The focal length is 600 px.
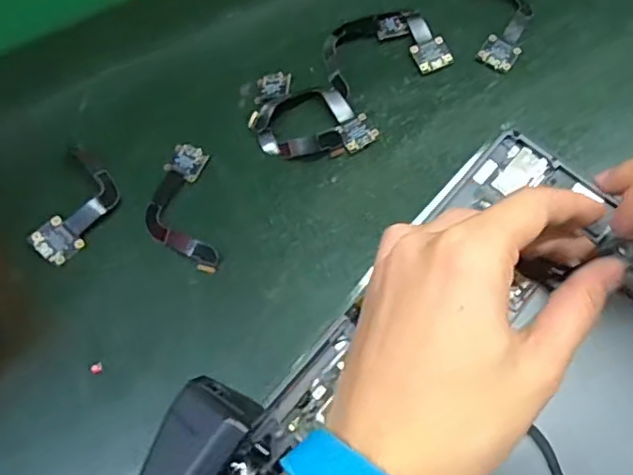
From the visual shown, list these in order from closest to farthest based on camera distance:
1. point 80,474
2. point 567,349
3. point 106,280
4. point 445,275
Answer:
1. point 445,275
2. point 567,349
3. point 80,474
4. point 106,280

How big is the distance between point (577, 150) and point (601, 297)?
5.03 inches

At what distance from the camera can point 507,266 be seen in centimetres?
20.1

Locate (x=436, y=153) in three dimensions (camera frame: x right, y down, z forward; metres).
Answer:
(0.069, -0.049, 0.341)

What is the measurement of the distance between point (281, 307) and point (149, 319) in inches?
2.75

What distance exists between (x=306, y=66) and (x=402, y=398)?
0.24 metres

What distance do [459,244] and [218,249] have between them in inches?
6.67

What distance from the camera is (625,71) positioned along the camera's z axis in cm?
34.8

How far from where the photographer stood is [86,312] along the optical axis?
339mm

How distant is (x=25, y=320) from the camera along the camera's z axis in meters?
0.34

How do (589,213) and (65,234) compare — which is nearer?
(589,213)

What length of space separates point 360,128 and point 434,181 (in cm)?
5.2

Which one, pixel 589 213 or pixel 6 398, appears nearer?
pixel 589 213

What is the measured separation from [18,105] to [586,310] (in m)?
0.34

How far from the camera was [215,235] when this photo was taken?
1.111 feet

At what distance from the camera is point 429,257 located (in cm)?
20.5

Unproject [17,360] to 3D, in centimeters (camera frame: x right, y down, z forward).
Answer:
(-15.3, 6.4, 33.7)

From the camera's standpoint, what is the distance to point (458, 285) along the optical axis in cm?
19.6

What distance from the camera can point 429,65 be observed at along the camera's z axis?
1.160 ft

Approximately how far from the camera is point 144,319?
13.03 inches

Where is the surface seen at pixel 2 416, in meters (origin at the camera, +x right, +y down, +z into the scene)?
(-0.155, 0.090, 0.326)

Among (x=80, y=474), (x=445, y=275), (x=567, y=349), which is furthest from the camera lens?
(x=80, y=474)
